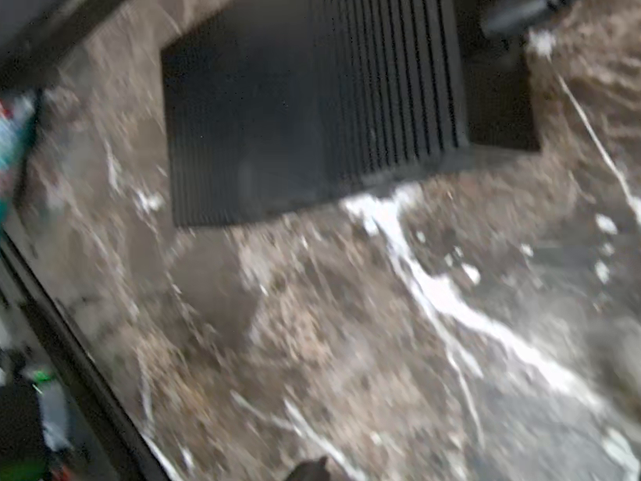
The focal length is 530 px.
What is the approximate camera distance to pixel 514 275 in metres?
0.13

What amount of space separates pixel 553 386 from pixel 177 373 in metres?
0.20

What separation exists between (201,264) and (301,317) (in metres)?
0.07

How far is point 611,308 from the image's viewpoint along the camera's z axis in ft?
0.35

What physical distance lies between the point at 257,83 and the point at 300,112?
2.4cm

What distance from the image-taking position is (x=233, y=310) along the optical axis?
24.3 cm

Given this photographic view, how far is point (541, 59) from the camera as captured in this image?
11.9cm

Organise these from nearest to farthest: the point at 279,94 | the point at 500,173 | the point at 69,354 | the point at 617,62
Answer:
the point at 617,62, the point at 500,173, the point at 279,94, the point at 69,354

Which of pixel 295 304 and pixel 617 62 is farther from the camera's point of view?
pixel 295 304

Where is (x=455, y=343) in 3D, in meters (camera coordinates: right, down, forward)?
(0.038, 0.027, 0.147)

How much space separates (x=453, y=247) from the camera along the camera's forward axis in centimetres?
14.6

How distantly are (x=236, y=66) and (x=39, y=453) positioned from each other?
0.878 feet

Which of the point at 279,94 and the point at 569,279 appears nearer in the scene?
the point at 569,279

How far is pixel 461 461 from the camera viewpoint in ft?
0.49

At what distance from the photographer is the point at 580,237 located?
11.3 cm

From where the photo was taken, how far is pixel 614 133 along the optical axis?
0.10 metres

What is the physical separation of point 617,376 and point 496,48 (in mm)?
77

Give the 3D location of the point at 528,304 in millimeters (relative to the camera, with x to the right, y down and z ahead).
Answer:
(52, 16, 126)

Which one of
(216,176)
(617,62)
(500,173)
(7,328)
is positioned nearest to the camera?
(617,62)

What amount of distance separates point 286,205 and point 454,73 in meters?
0.07

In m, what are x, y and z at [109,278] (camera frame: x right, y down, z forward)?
(-0.110, 0.018, 0.350)

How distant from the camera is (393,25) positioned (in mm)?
125

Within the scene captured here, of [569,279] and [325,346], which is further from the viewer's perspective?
[325,346]
